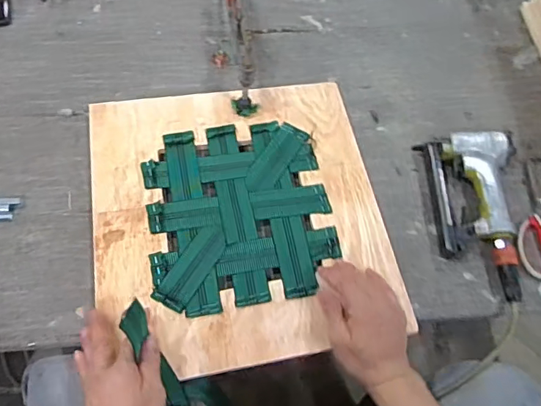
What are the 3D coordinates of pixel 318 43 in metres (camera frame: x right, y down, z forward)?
(0.086, -0.286, 0.886)

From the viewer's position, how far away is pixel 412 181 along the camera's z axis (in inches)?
29.77

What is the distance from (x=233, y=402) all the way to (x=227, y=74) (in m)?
0.661

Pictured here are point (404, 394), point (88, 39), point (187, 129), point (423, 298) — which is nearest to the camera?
point (404, 394)

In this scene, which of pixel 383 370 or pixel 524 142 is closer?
pixel 383 370

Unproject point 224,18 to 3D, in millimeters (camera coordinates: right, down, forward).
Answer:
(-85, -336, 887)

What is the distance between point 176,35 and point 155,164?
0.287 m

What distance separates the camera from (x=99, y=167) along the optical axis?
711mm

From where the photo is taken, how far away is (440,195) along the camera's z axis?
0.733 metres

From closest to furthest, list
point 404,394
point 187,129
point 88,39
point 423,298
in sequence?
point 404,394, point 423,298, point 187,129, point 88,39

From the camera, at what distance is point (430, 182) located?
2.457 feet

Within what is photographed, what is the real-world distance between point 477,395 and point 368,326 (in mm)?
173

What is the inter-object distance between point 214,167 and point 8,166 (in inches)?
12.38

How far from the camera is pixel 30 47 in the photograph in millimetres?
829

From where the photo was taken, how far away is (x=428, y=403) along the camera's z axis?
0.543 m

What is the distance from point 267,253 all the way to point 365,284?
13.8 cm

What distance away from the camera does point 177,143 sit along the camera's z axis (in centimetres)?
74.0

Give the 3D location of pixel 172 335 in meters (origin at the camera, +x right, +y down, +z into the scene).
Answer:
(-0.124, 0.167, 0.609)

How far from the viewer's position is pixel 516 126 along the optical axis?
32.14 inches

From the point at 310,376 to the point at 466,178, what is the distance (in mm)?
564

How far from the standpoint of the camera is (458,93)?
84.2 centimetres

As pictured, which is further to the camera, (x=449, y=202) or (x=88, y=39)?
(x=88, y=39)

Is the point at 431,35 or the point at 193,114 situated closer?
the point at 193,114
